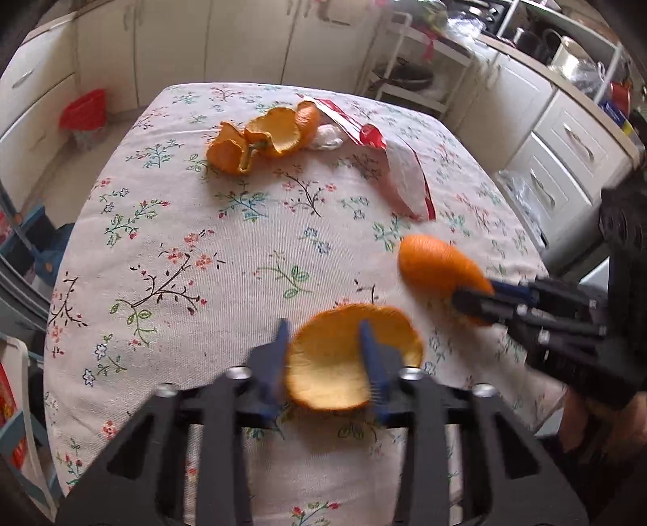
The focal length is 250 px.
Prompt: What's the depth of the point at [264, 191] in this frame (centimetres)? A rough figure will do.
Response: 18 centimetres

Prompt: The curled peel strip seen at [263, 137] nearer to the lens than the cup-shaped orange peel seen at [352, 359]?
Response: no

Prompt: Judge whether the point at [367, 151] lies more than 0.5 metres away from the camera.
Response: no

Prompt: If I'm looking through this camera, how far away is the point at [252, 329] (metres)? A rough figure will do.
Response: 0.12 metres

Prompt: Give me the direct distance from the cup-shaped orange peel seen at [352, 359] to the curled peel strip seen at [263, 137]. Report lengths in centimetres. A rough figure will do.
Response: 17 centimetres

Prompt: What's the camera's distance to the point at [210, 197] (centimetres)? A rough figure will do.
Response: 16 centimetres

